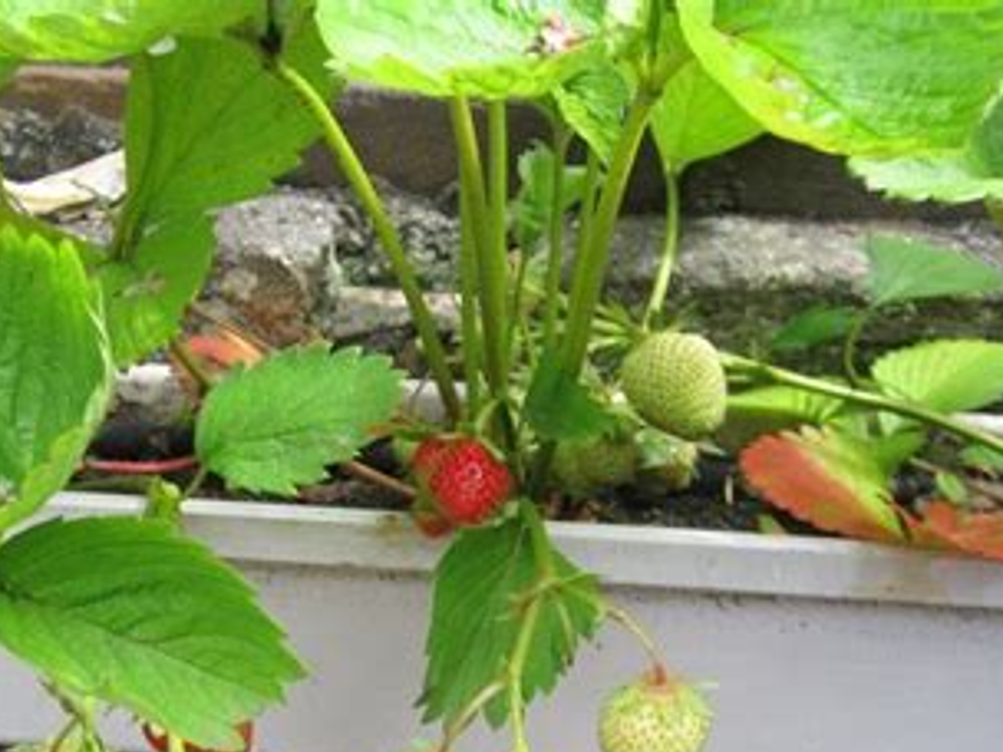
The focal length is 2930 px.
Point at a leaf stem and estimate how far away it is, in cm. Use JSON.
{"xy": [381, 232], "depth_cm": 81.4}
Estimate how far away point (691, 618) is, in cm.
82.3
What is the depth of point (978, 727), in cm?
84.1
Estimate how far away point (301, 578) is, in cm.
83.0
